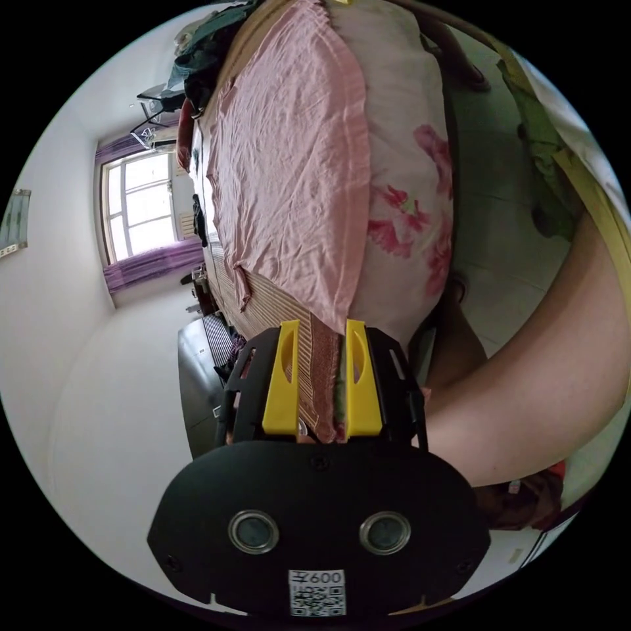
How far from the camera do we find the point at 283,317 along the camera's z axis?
543mm

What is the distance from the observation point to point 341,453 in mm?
49

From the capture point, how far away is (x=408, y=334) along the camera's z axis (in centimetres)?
37.7

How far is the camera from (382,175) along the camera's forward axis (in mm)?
196

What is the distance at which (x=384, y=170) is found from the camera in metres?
0.19

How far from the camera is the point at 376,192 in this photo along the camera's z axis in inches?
8.33
